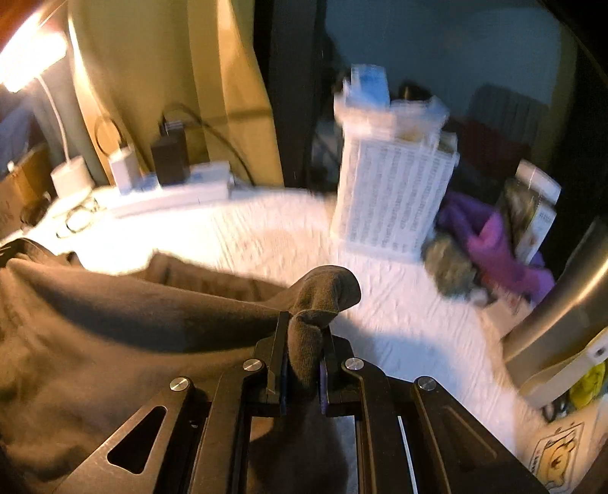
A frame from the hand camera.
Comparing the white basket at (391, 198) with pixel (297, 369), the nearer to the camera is pixel (297, 369).
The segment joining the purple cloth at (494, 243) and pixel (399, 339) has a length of 12.5 centimeters.
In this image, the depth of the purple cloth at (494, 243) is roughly 16.1 centimeters.
